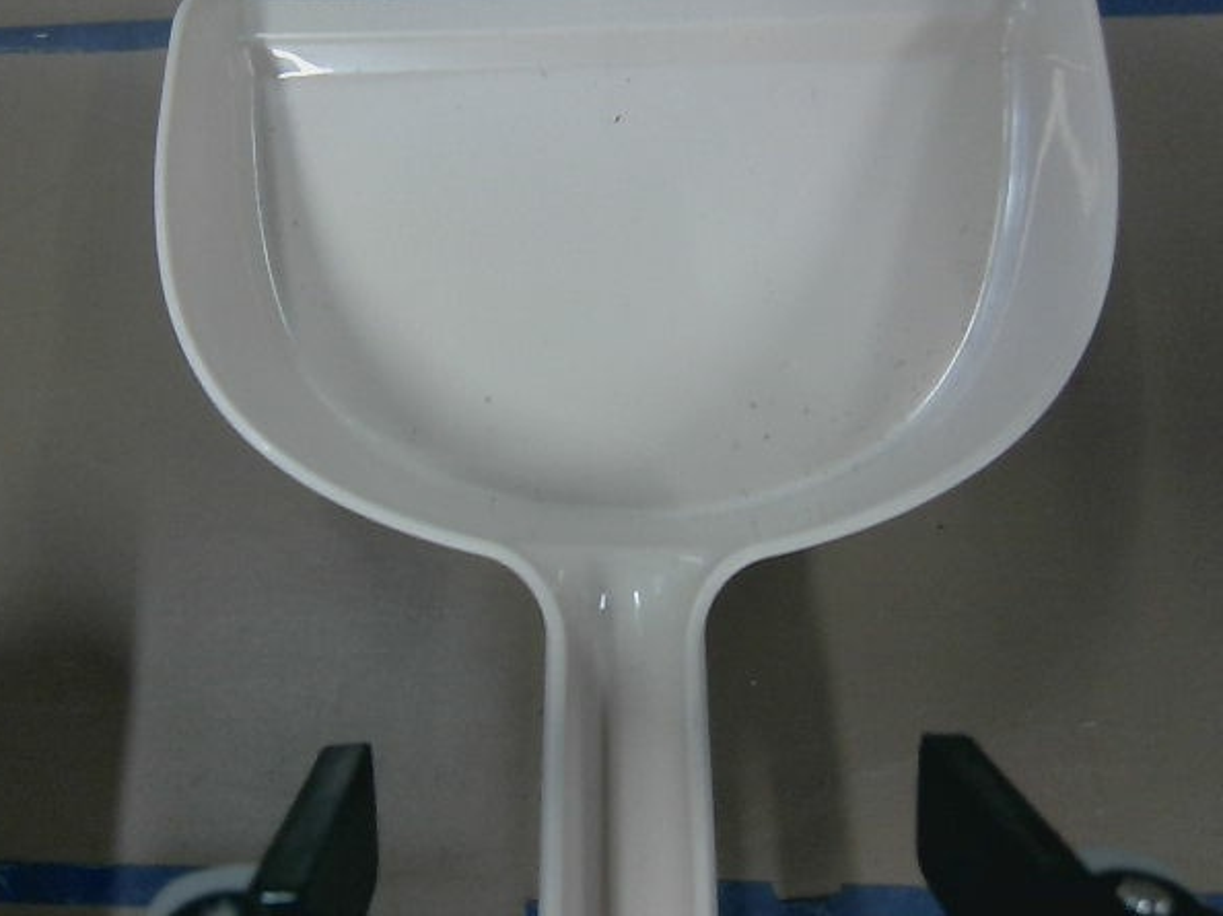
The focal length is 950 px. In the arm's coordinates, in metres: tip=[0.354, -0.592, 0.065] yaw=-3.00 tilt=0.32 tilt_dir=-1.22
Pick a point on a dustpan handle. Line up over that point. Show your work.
Dustpan handle: at (616, 752)
Spot straight below the gripper: (641, 748)
Error right in the picture ≈ -0.005 m
Error up in the picture ≈ 0.000 m
Picture right, in the arm's axes = (cos(yaw), sin(yaw)) = (cos(-3.00), sin(-3.00)) = (-0.990, -0.141)
Picture up, in the arm's axes = (-sin(yaw), cos(yaw)) = (0.141, -0.990)
Move = error right × picture right + error up × picture up = -0.005 × (-0.990, -0.141) + 0.000 × (0.141, -0.990) = (0.005, 0.001) m
Goal = tip + move = (0.354, -0.592) + (0.005, 0.001) = (0.359, -0.591) m
Distance to move = √(0.005² + 0.001²) = 0.005 m
Lined up before moving (within 0.02 m)? 0.005 < 0.02, so yes
